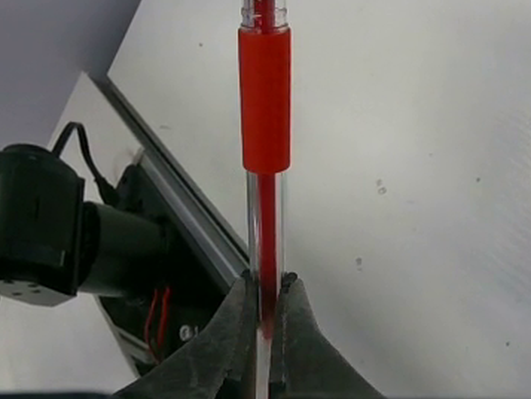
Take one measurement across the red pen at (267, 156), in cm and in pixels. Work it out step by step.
True span ~ 1.0 cm
Endpoints: (243, 156), (289, 156)
Span in pixels = 289 - 243 = 46 px
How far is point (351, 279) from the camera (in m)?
0.304
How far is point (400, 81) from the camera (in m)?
0.310
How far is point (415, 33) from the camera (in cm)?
31.1
